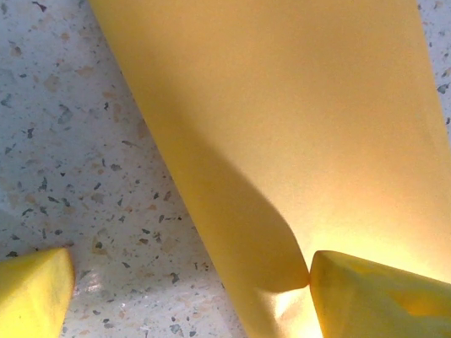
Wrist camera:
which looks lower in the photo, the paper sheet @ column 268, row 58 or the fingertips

the fingertips

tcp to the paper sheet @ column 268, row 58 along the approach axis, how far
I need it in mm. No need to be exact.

26

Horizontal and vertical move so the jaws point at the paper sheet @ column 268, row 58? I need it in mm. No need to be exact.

21 right, 53 up

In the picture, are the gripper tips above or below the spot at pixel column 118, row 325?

above

